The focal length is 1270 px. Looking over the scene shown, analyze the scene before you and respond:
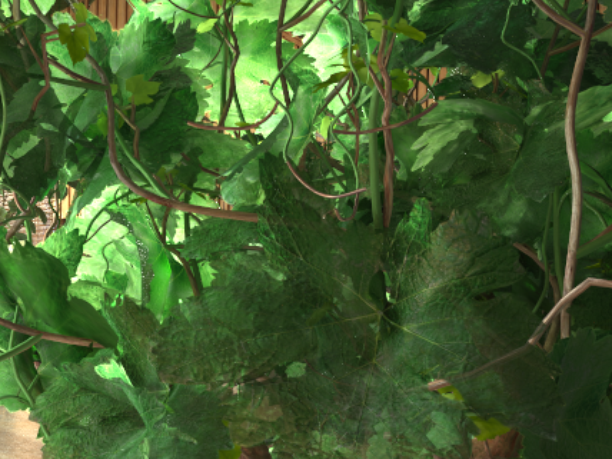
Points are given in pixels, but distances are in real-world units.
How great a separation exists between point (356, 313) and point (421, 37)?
18 cm

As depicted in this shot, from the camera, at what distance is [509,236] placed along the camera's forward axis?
38 cm

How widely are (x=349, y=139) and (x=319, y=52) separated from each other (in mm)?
249

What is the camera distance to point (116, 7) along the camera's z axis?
9.51 m

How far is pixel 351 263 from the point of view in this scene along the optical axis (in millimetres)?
392

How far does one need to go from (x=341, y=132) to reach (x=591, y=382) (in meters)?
0.12

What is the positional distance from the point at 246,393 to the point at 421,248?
68 mm

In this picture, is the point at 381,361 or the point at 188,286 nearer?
the point at 381,361

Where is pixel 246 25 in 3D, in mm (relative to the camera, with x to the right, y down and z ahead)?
(-43, -148, 917)

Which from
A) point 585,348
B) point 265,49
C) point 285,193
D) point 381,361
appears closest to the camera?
point 381,361

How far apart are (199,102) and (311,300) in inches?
15.1

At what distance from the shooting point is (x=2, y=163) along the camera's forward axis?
0.58 metres

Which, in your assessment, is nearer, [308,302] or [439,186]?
[308,302]

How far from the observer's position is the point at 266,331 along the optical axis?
38 centimetres

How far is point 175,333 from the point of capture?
39 centimetres

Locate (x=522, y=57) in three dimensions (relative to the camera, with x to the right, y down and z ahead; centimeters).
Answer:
(13, -10, 79)

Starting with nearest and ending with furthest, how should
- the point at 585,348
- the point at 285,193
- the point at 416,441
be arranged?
the point at 416,441 → the point at 585,348 → the point at 285,193

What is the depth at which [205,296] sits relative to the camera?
0.39 m

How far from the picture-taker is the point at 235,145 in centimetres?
73

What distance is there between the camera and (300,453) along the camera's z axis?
1.21 feet

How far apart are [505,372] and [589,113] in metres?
0.30

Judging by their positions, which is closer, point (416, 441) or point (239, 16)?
point (416, 441)

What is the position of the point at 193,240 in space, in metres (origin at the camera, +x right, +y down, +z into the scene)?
(-0.06, 0.01, 0.65)
